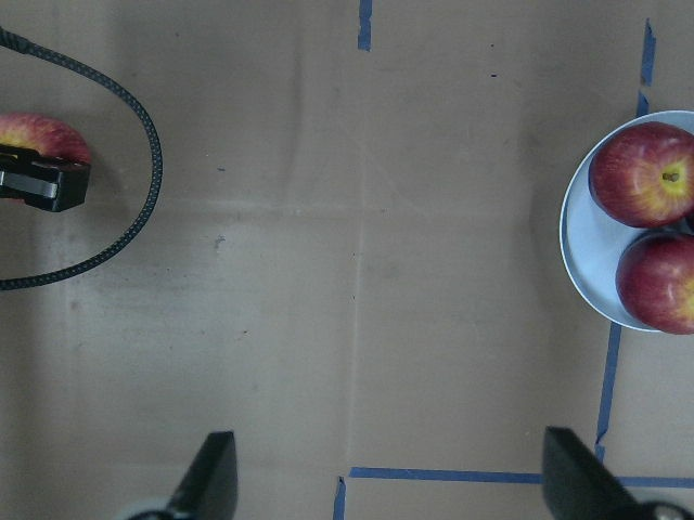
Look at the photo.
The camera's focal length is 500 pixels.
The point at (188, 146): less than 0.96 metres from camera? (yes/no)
Yes
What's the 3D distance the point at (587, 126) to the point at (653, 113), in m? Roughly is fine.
0.06 metres
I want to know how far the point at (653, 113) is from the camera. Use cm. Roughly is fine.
I'd say 42 centimetres.
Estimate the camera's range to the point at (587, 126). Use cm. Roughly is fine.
The point at (587, 126) sits about 42 centimetres away.
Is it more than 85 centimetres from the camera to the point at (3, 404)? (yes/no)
No
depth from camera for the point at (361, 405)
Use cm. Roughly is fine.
That's 45 centimetres.
